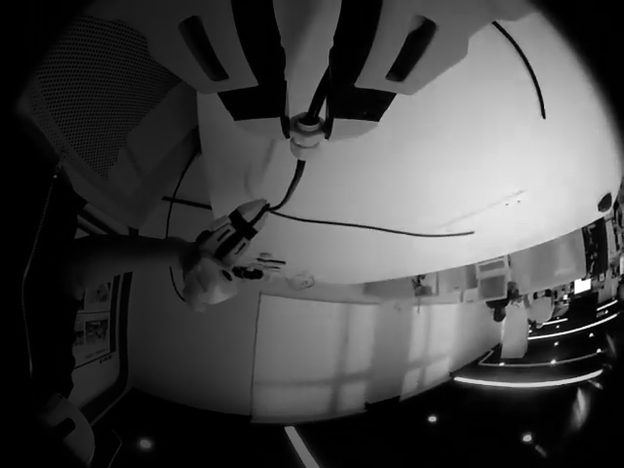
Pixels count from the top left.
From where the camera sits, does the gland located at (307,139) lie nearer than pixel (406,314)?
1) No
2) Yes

2)

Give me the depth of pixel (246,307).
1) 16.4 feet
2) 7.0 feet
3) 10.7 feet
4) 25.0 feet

2)

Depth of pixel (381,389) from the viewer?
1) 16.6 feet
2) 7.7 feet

2)

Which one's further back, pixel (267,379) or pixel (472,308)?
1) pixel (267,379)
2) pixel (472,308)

2)

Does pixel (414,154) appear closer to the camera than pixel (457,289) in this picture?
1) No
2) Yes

2)

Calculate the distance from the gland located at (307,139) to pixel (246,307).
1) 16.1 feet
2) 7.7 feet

2)

